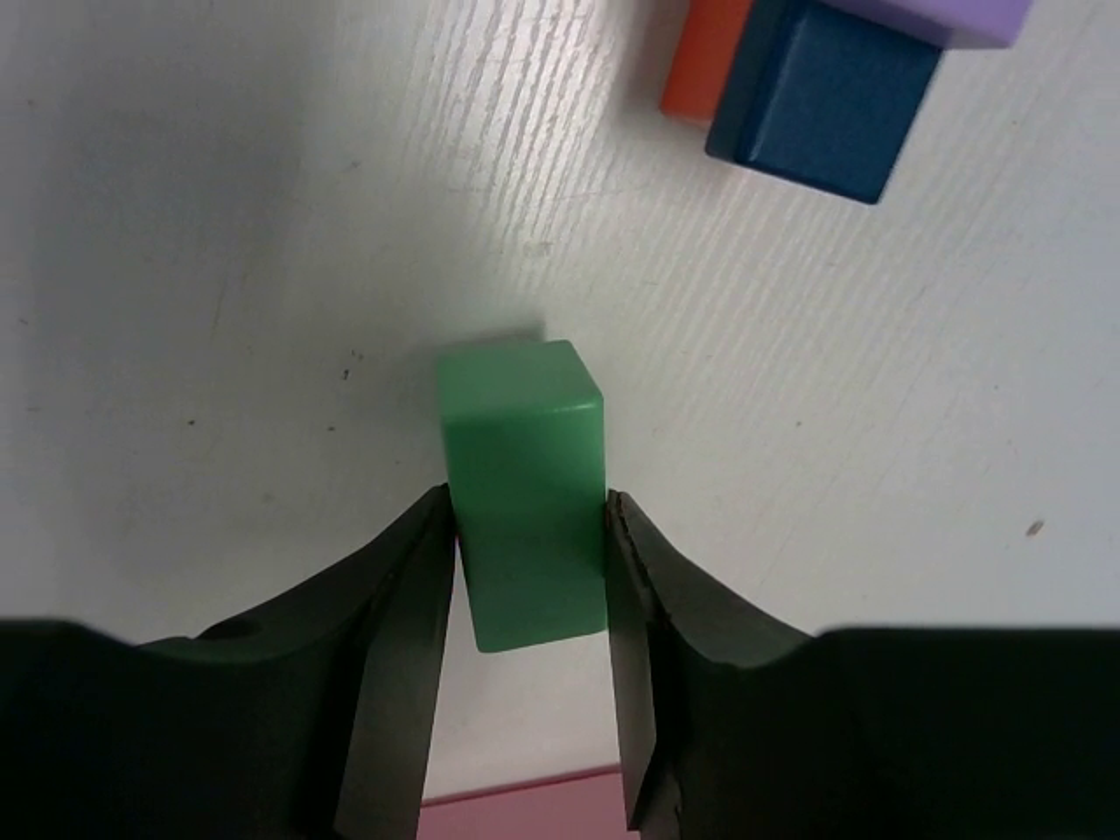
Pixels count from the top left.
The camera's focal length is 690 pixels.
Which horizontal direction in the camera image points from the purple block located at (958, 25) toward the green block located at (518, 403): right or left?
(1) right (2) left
2

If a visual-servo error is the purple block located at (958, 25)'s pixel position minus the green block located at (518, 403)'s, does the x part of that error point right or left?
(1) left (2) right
2

